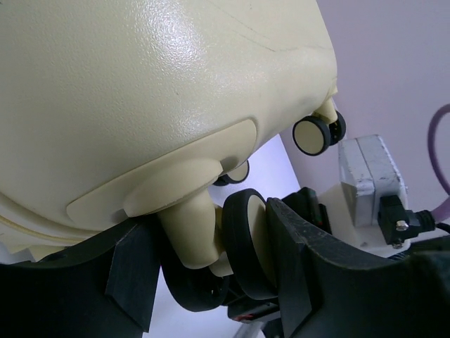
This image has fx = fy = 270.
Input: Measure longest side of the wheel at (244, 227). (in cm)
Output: ~4.9cm
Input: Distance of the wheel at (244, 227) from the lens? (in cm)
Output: ~12.0cm
